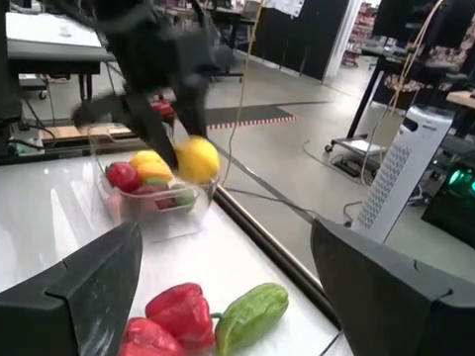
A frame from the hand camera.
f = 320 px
(1) How far is the lemon @ <198, 156> in front of your fingers, counting only the direction they point, in cm? Just the number.
Solution: 23.8
(2) Along the approach direction, how far must the gripper still advance to reach the red pepper @ <176, 310>, in cm? Just the number.
Solution: 19.6
(3) Could you tell me how far to the left or right the red pepper @ <176, 310> is from the fingers, in cm?
Solution: 3.5 left
(4) left or right to line up w/ the lemon @ <198, 156>?
Solution: left
